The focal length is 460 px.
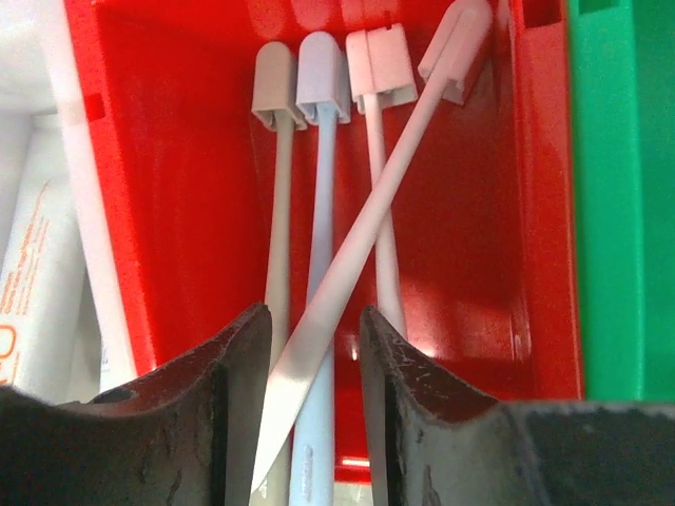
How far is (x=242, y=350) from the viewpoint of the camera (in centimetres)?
10.2

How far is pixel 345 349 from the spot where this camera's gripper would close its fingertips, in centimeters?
4.2

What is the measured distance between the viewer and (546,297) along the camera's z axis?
0.09 m

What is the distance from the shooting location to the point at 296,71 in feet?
0.53

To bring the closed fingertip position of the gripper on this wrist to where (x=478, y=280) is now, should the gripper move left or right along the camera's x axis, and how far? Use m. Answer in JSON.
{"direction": "right", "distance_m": 0.060}

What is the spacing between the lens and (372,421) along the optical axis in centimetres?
10.4

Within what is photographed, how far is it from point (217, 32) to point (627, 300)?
0.14 m

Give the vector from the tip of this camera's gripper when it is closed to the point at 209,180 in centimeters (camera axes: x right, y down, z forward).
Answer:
(-3.7, -4.4, 0.9)

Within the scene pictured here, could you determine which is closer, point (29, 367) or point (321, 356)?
point (321, 356)

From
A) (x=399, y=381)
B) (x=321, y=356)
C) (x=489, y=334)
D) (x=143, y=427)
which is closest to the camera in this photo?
(x=143, y=427)

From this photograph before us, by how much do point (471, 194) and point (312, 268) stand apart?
2.51 inches

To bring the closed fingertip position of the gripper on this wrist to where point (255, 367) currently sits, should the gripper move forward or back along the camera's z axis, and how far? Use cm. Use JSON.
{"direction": "back", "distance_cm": 2.9}

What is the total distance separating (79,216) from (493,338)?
14.7cm

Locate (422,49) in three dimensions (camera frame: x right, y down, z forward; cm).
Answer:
(2.9, -7.0, 15.6)

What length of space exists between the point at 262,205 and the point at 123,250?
2.62 inches

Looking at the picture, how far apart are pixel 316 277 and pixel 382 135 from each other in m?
0.05

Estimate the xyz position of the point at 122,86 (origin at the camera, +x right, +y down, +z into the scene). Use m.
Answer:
(-0.060, -0.046, 0.125)

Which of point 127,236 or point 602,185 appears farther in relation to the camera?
point 127,236

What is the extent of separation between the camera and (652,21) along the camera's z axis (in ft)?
0.46

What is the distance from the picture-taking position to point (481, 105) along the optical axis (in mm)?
159

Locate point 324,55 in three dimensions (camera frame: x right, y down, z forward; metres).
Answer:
(-0.004, -0.066, 0.153)

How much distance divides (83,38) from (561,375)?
0.14 meters

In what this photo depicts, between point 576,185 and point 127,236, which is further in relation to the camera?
point 127,236

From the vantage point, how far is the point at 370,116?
0.511 feet

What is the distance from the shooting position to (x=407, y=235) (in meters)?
0.18

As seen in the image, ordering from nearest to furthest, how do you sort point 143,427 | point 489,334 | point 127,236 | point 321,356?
point 143,427, point 127,236, point 321,356, point 489,334

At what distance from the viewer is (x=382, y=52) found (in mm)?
153
